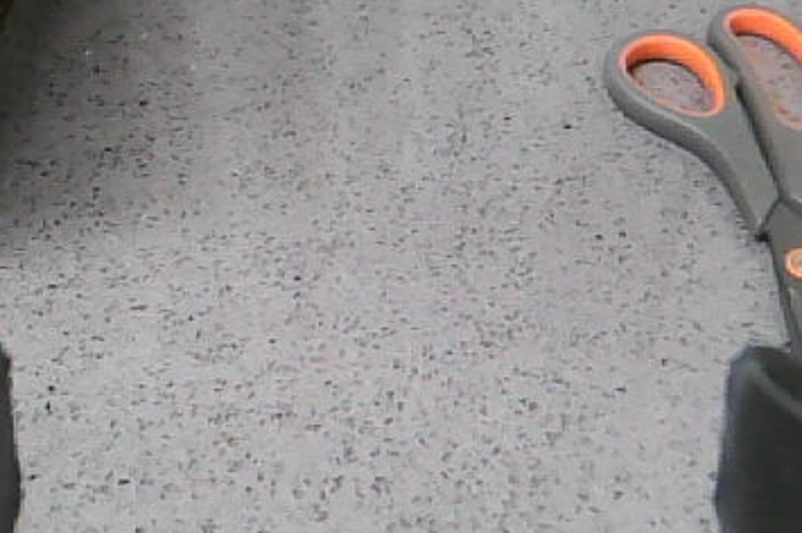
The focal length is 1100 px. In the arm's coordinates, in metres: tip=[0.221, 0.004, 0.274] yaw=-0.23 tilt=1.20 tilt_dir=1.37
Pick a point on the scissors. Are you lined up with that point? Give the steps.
Scissors: pixel (769, 159)
Going straight down, the gripper lands: below the image
Offset right in the image ≈ 0.114 m
Offset up in the image ≈ 0.187 m
Image right, in the arm's axes = (cos(yaw), sin(yaw)) = (cos(-0.23), sin(-0.23)) = (0.974, -0.228)
Image up, in the arm's axes = (-sin(yaw), cos(yaw)) = (0.228, 0.974)
Move = offset right × image right + offset up × image up = 0.114 × (0.974, -0.228) + 0.187 × (0.228, 0.974) = (0.154, 0.156) m
Goal = tip + move = (0.221, 0.004) + (0.154, 0.156) = (0.375, 0.160) m
Distance to move = √(0.154² + 0.156²) = 0.219 m
Lined up (within 0.02 m)? 0.219 ≥ 0.02, so no
